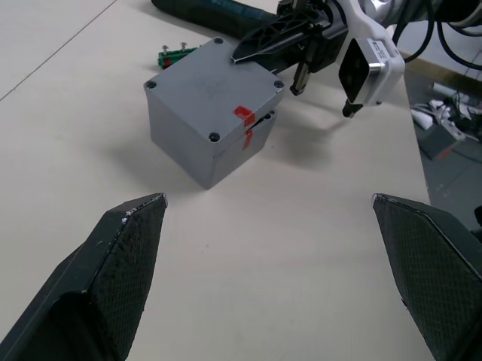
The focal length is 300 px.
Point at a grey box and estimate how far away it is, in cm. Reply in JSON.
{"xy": [212, 104], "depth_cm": 20.5}
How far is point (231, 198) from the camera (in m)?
0.241
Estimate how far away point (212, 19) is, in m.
0.356
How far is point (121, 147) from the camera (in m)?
0.244
